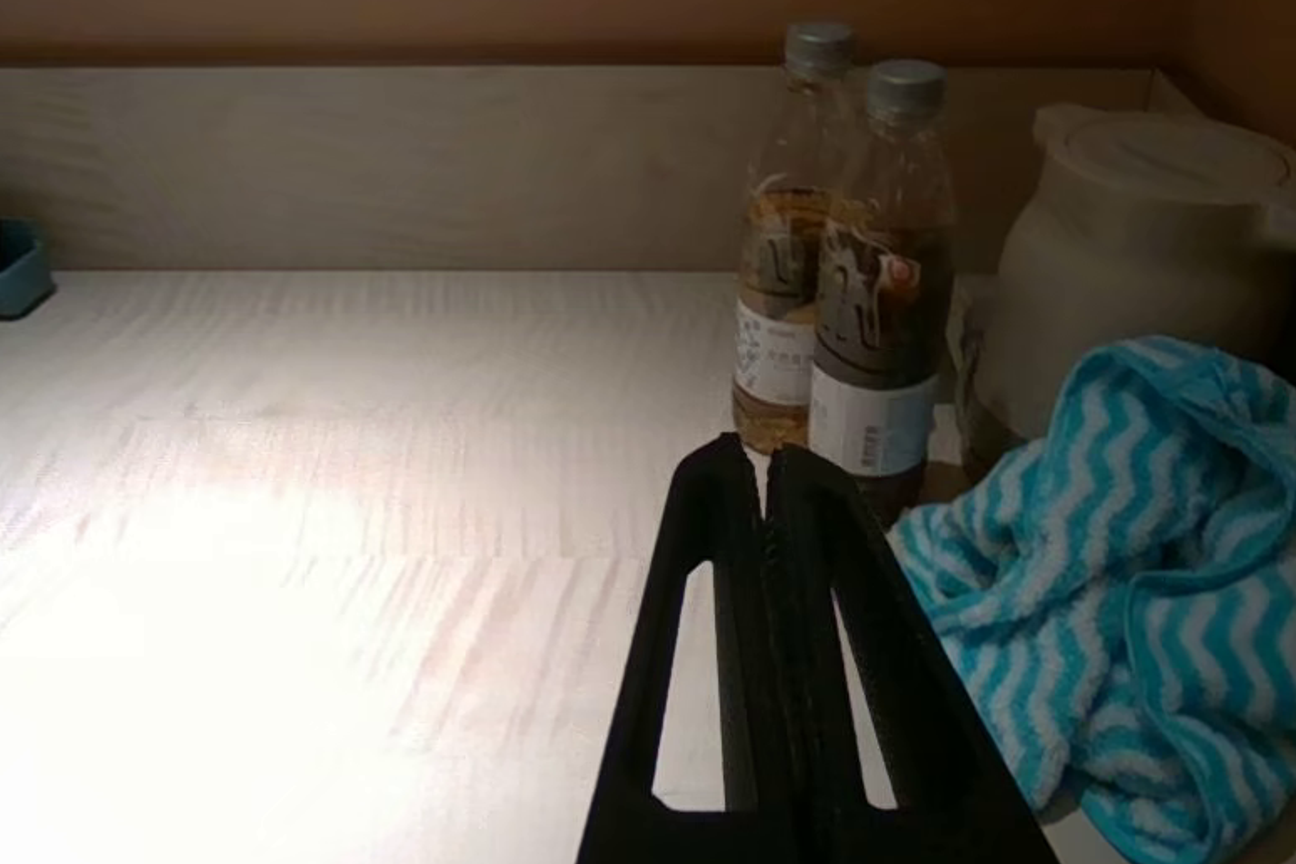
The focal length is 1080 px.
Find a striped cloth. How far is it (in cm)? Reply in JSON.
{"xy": [1129, 568], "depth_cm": 45.2}
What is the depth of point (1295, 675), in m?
0.40
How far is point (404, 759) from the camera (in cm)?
47.8
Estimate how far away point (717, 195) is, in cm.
79.6
